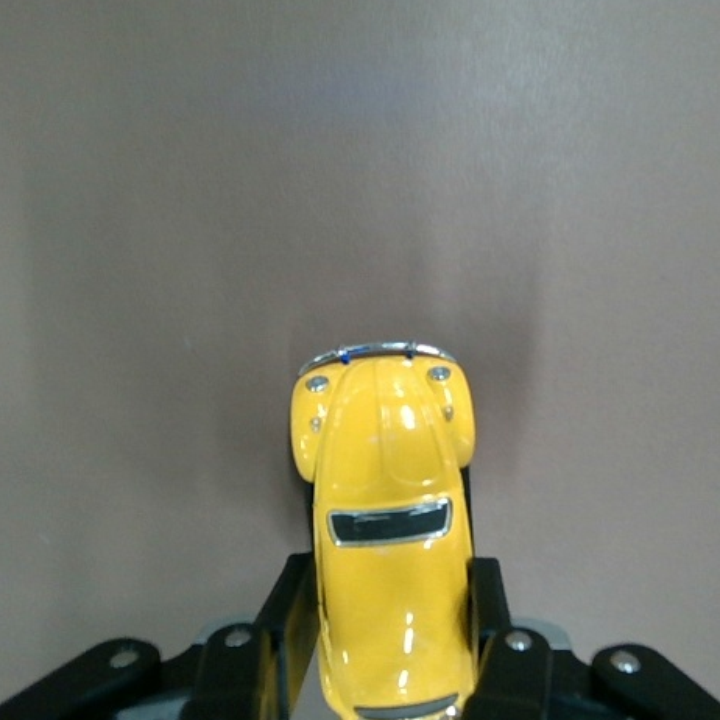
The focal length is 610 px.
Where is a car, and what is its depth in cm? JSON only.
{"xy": [382, 412], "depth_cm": 14.1}
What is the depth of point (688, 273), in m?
0.17
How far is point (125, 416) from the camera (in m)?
0.16
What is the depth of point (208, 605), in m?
0.17
